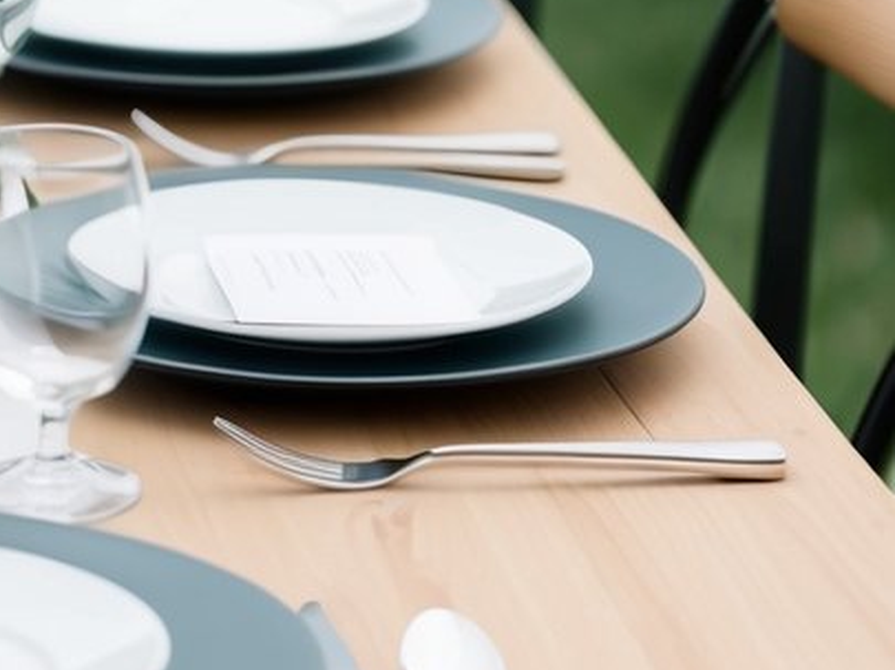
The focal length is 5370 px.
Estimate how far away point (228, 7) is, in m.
2.536
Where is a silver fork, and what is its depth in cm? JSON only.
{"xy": [593, 452], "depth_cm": 203.7}
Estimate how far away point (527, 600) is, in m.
1.916
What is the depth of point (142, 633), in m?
1.798
